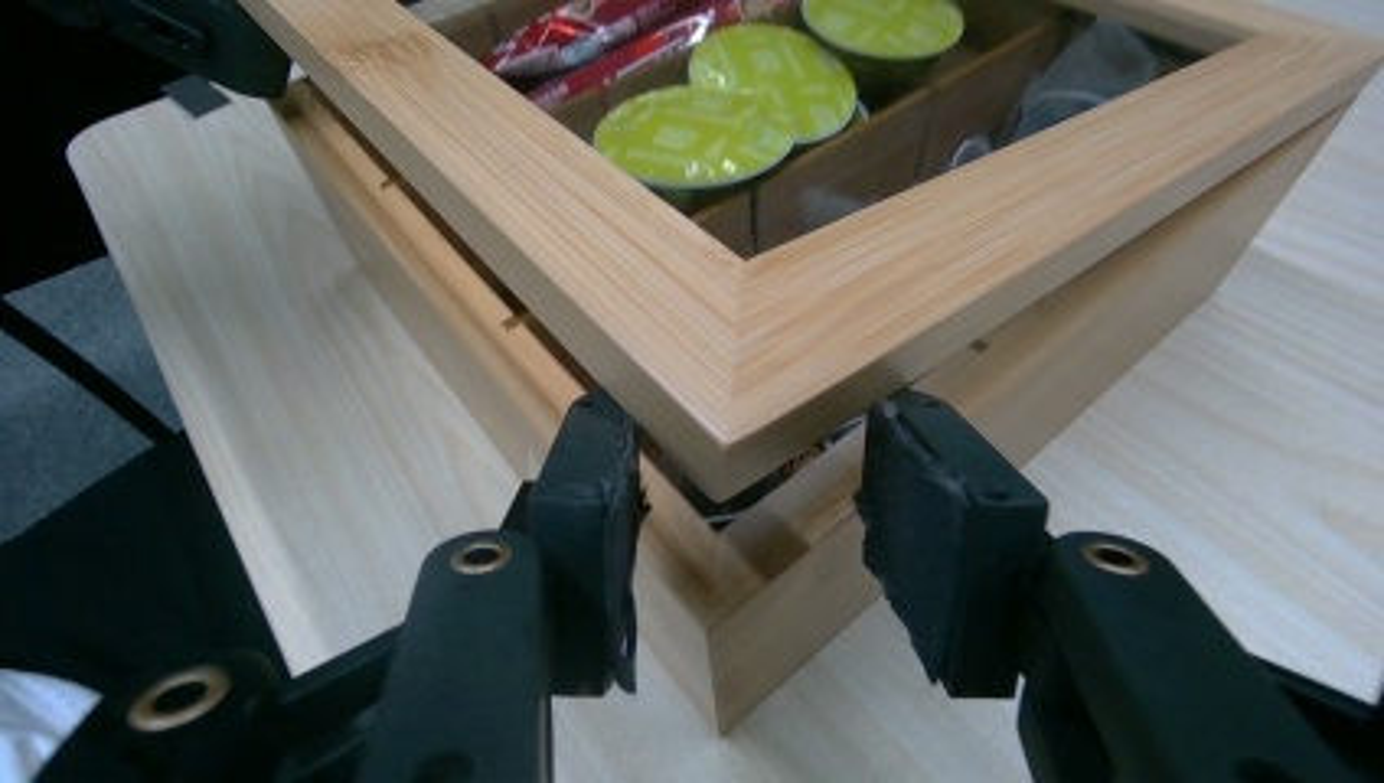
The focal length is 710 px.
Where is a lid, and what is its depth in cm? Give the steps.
Position in the image: (690, 138)
Endpoints: (595, 137), (791, 137)
Span in pixels = 791 − 595 = 196 px
Physical span ≈ 5.1 cm
Distance = focal length × physical span ÷ span in pixels = 710 × 5.1 ÷ 196 = 18.5 cm
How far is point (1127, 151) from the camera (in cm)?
13.0
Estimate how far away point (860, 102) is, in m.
0.228
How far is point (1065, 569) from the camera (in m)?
0.066
